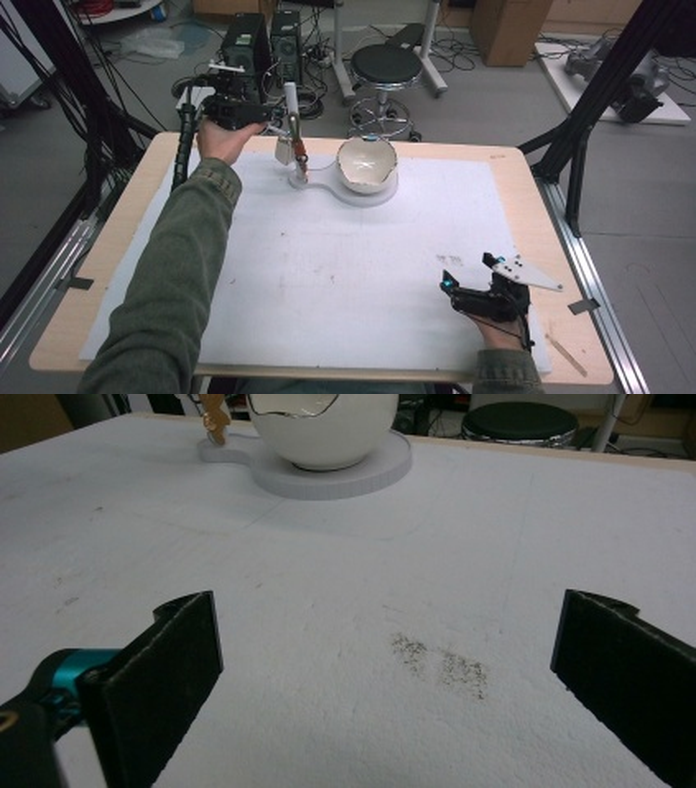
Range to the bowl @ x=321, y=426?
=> 283 mm
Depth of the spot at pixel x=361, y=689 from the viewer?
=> 170 mm
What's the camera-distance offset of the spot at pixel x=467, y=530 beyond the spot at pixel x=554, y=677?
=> 98 mm
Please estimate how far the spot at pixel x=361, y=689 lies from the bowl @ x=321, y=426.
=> 213 mm
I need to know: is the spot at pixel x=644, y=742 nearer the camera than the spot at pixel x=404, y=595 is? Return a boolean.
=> true
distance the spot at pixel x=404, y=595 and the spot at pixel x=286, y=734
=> 106 mm
